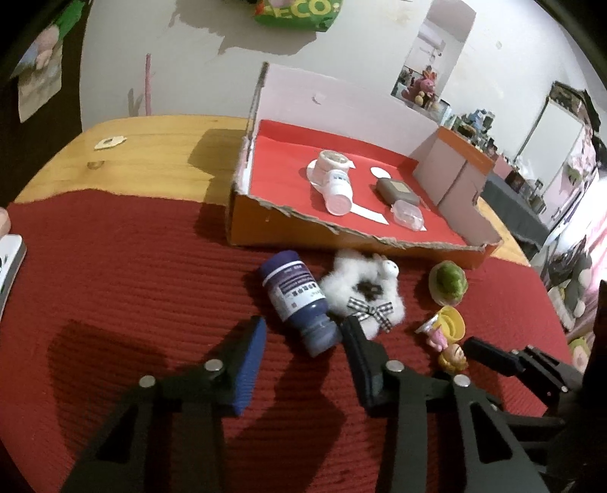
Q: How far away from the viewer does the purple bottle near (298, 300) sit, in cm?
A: Approximately 11.7cm.
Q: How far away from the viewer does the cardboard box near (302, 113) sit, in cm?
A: Approximately 26.1cm.
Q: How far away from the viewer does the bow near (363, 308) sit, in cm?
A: Approximately 13.2cm.
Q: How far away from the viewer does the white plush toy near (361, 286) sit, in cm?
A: Approximately 14.5cm.
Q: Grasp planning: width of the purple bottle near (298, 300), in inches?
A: Something like 1.0in.
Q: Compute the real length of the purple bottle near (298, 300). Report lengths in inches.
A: Maybe 2.2in.
